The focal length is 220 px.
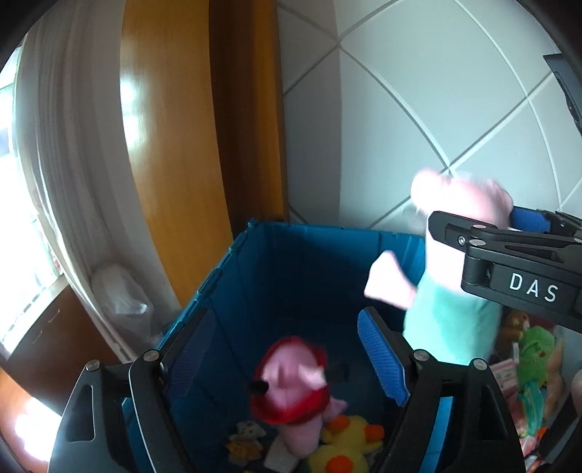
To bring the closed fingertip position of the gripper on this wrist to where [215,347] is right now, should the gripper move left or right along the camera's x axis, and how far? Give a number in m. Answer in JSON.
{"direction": "left", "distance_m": 0.116}

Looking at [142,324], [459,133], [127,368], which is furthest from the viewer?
[142,324]

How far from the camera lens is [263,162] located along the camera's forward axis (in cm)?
47.0

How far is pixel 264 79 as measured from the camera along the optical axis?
364mm

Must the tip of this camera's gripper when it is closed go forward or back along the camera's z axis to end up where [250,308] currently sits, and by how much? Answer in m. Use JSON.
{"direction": "forward", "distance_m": 0.323}

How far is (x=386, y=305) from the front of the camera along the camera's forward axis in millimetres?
538

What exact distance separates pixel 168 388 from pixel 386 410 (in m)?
0.517

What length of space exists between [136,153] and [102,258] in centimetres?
81.0

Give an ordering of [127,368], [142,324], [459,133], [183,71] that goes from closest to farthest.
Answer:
[127,368], [183,71], [459,133], [142,324]

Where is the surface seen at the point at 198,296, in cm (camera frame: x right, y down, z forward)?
(-12.7, 6.9, 30.1)

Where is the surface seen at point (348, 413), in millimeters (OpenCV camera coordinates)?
(138, 367, 387)

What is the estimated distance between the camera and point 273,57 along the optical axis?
337 mm

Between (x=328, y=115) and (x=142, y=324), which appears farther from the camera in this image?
(x=142, y=324)

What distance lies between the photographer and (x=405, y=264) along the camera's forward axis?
1.546 ft

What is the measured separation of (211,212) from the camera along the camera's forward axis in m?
0.516

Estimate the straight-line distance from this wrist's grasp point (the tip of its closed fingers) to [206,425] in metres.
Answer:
0.326

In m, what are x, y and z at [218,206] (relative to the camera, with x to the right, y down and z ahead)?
(-0.159, -0.099, 0.501)

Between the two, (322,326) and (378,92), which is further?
(322,326)

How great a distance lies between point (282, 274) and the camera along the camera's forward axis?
0.566 meters

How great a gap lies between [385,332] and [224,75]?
53.5 cm

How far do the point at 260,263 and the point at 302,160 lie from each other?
0.936ft

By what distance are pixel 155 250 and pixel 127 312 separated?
324 millimetres

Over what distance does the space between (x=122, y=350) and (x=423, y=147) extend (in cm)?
155.7

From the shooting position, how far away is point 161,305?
1.163 meters

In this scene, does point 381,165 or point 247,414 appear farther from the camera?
point 381,165

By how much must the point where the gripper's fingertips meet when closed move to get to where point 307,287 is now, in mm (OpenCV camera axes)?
(53, 66, 438)

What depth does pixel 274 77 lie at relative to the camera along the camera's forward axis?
0.363 meters
